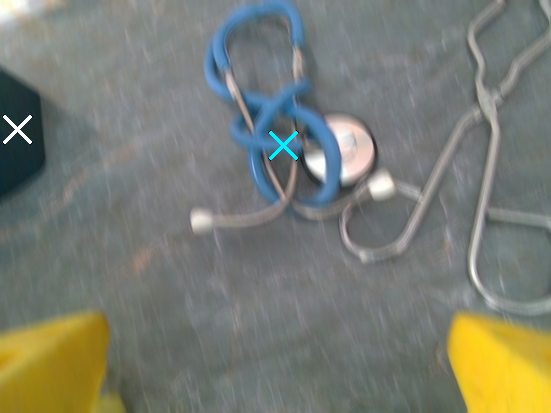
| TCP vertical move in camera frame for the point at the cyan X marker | Up. |
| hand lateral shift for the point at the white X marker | 24 centimetres left. |
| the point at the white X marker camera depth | 31 centimetres. |
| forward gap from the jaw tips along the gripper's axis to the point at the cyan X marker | 12 centimetres. |
